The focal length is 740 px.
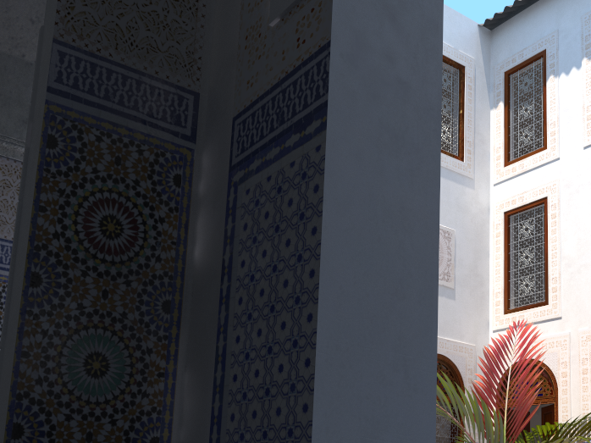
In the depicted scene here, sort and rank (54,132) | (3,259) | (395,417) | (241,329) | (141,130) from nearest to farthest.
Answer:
(395,417), (241,329), (54,132), (141,130), (3,259)

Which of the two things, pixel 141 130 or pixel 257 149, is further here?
pixel 141 130

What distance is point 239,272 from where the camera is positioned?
3.68ft

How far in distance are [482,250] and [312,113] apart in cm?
616

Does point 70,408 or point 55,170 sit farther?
point 55,170

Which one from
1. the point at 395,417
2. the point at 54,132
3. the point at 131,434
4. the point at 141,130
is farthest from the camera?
the point at 141,130

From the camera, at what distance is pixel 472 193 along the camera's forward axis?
7076 mm

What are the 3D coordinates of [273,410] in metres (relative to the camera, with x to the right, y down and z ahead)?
(-0.03, 0.25, 0.95)

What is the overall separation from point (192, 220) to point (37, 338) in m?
0.35

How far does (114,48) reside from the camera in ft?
4.37

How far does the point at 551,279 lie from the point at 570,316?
1.29 feet

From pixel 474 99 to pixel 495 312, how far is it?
2070mm

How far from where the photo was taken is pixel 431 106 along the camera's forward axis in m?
0.82

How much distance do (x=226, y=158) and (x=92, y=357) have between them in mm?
398

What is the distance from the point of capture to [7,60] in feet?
7.67

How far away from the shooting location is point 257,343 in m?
1.02

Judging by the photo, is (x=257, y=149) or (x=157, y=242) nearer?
(x=257, y=149)

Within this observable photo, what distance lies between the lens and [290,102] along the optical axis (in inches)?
43.8

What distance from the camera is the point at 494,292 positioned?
22.3 ft

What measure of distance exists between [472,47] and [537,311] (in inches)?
107

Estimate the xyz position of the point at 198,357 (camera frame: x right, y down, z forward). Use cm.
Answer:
(-16, 22, 120)

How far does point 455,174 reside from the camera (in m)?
7.01

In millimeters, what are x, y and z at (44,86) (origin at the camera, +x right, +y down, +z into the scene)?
(-375, -197, 1163)
